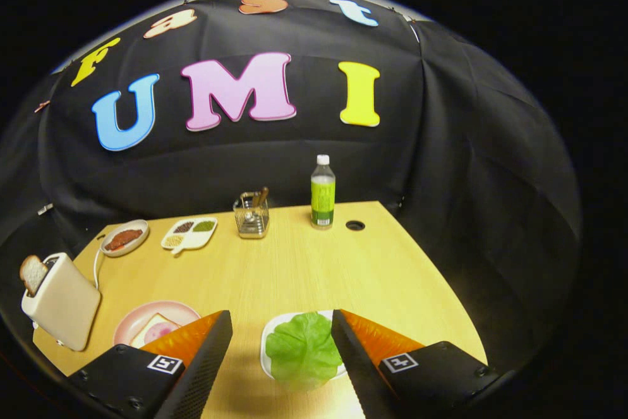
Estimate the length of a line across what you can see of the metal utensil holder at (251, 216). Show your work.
Physical span ≈ 9.0 cm
Edges: (234, 214), (268, 214)
Span in the image = 268 − 234 = 34 px
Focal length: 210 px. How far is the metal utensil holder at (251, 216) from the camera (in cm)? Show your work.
Distance = focal length × physical span ÷ span in the image = 210 × 9.0 ÷ 34 = 55.6 cm
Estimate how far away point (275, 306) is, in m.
0.348
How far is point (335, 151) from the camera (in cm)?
67.8
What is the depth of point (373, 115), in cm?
59.6
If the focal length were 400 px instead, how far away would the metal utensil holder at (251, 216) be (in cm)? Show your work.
Distance = focal length × physical span ÷ span in the image = 400 × 9.0 ÷ 34 = 105.9 cm
